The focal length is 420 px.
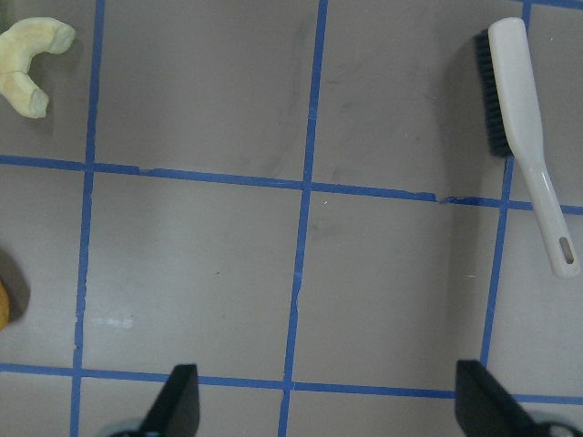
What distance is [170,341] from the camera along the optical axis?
49.2cm

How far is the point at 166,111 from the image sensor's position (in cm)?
46.9

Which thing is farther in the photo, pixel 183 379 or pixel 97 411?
pixel 97 411

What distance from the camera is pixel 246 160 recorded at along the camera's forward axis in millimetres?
479

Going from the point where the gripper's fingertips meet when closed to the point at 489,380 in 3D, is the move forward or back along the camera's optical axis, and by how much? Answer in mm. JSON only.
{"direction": "back", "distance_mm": 31}

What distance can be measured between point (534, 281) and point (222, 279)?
0.376 m

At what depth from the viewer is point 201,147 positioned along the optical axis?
475 millimetres

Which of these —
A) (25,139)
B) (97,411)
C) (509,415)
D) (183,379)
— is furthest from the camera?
(97,411)

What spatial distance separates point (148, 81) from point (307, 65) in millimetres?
177

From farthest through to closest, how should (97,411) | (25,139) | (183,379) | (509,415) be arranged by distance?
(97,411) → (25,139) → (183,379) → (509,415)

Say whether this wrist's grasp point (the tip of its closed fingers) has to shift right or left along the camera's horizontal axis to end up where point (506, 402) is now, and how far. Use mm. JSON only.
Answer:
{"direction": "right", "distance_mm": 47}

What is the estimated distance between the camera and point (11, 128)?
0.461 meters

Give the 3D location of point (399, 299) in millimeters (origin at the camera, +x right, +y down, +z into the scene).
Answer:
(123, 100, 504)

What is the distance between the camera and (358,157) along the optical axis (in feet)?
1.597

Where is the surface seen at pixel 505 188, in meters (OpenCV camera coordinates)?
(0.247, -0.032, 0.500)

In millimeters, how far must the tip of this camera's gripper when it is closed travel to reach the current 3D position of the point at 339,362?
369

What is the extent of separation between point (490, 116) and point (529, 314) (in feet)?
0.805

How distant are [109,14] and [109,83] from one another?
0.074 meters

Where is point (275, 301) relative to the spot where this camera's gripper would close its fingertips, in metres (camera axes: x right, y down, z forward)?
(-0.036, 0.041, 0.336)

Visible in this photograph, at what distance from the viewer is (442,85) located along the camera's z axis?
48.5 cm

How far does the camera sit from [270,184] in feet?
1.586

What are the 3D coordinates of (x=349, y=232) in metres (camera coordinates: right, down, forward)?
(0.062, 0.020, 0.494)

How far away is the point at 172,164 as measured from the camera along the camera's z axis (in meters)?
0.475

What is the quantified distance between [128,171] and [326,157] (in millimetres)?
224

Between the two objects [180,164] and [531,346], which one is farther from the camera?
[531,346]

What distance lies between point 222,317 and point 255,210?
131 millimetres

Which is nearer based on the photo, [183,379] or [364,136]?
[183,379]
